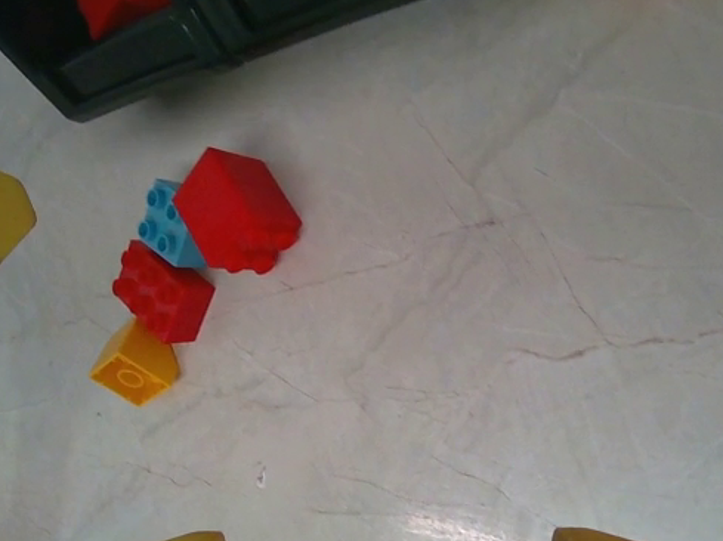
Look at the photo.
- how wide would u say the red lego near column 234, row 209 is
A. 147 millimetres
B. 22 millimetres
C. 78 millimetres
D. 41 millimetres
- D
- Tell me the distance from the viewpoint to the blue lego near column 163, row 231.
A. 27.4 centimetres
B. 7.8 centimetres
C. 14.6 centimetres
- A
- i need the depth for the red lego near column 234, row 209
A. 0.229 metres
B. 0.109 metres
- A
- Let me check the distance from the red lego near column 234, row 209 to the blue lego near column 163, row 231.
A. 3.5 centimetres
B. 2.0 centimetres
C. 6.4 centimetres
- C
